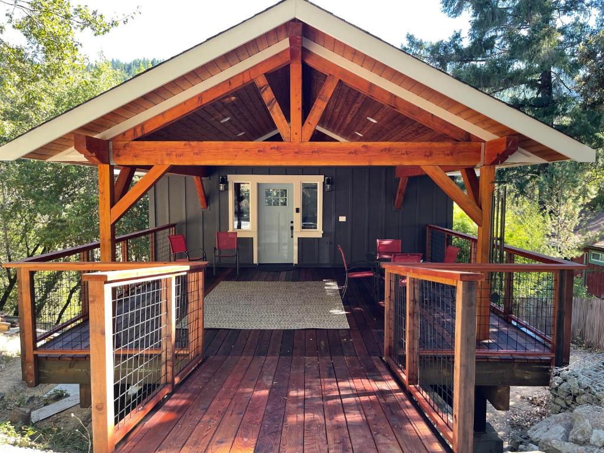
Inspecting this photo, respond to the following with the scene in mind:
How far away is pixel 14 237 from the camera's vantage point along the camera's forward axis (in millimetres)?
14586

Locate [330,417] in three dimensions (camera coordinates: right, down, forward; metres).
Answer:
(0.20, 1.33, 2.81)

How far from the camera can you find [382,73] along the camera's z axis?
4.19 meters

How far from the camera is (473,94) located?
12.5 ft

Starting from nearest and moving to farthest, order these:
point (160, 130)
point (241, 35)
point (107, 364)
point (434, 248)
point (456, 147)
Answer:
point (107, 364) < point (241, 35) < point (456, 147) < point (160, 130) < point (434, 248)

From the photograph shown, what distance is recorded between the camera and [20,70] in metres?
8.33

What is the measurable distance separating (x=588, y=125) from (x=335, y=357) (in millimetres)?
11019

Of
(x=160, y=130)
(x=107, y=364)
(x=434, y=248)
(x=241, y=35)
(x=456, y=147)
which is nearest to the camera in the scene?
(x=107, y=364)

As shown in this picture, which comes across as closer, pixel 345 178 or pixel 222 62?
pixel 222 62

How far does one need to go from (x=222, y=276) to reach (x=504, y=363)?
5.60 metres

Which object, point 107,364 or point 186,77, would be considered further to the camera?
point 186,77

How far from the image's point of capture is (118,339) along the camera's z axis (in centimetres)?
437

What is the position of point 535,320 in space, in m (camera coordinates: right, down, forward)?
(2.59, 1.04, 4.46)

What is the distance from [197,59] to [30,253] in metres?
15.7

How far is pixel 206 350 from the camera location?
423 cm

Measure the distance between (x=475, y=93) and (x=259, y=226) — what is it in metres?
6.15

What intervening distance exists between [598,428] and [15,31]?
1150 centimetres

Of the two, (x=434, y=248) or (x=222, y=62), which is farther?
(x=434, y=248)

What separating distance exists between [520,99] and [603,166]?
3.23m

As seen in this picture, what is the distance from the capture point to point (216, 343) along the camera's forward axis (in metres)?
4.45

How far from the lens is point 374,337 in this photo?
15.4 ft

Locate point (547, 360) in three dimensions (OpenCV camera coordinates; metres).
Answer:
(2.32, 1.27, 3.80)

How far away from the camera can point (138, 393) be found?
170 inches
